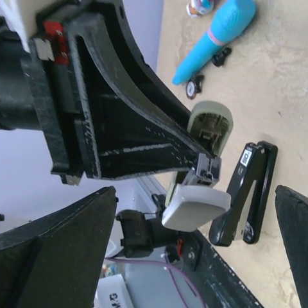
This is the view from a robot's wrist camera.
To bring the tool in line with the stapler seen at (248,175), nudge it right.
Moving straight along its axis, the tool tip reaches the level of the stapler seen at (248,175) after 14 cm.
